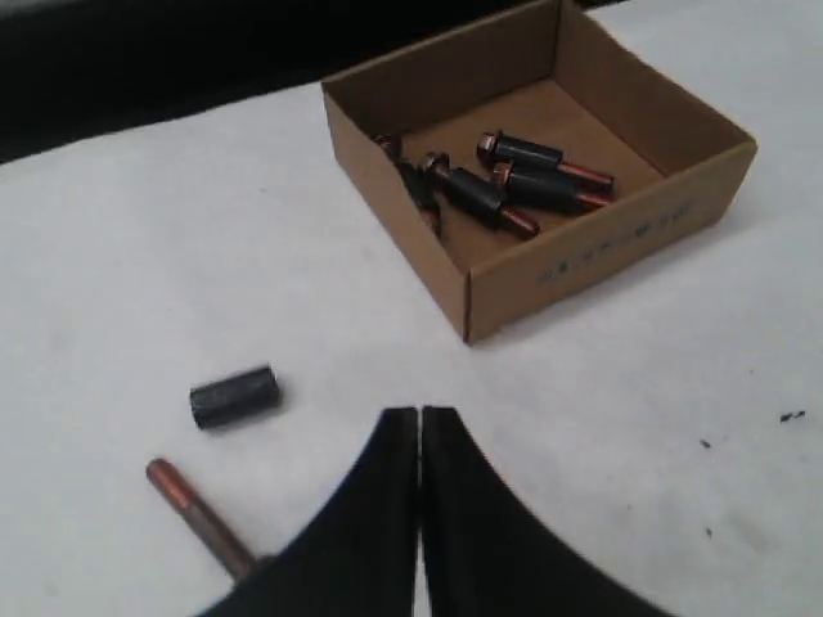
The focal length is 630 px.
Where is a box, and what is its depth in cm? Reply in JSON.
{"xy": [533, 71], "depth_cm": 38.6}
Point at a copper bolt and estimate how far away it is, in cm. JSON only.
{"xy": [201, 519], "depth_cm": 23.3}
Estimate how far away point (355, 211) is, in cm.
33.4
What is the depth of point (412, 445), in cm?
9.9
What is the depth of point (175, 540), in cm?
23.8
